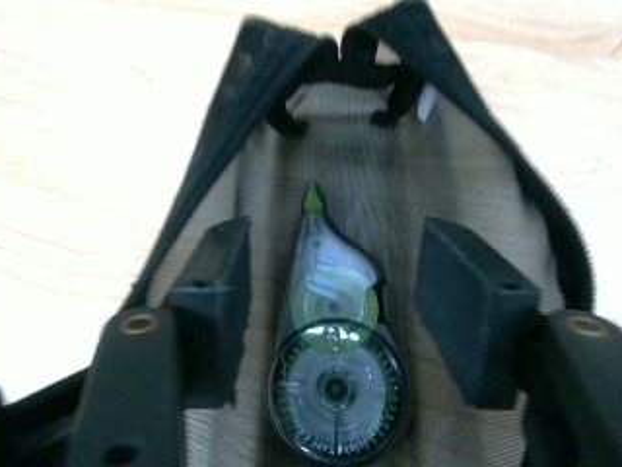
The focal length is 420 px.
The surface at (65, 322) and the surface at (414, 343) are 14 cm apart.
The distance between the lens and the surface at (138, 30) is 22 cm.
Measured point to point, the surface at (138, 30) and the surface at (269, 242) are 14 cm apart.
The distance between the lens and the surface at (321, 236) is 16 cm.
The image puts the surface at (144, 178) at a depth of 19 cm.
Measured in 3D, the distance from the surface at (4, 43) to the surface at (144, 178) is 13 cm.
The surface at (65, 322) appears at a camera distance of 17 cm.
